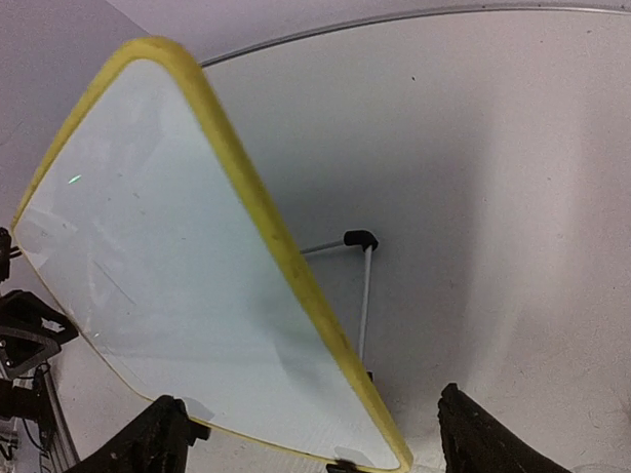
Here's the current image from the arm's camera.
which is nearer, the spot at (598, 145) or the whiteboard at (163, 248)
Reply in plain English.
Of the spot at (598, 145) and the whiteboard at (163, 248), the shallower in depth is the whiteboard at (163, 248).
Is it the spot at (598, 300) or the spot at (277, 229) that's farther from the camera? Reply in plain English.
Between the spot at (598, 300) and the spot at (277, 229), the greater distance from the camera belongs to the spot at (598, 300).
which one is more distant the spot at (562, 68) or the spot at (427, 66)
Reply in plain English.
Between the spot at (562, 68) and the spot at (427, 66), the more distant from the lens is the spot at (427, 66).
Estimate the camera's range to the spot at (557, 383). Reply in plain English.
From the lens, the spot at (557, 383) is about 14.5 centimetres away.
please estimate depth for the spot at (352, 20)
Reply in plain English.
Measured from the camera, the spot at (352, 20) is 42.2 centimetres away.
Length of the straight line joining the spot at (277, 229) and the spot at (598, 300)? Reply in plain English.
The distance from the spot at (277, 229) to the spot at (598, 300) is 17.7 centimetres.
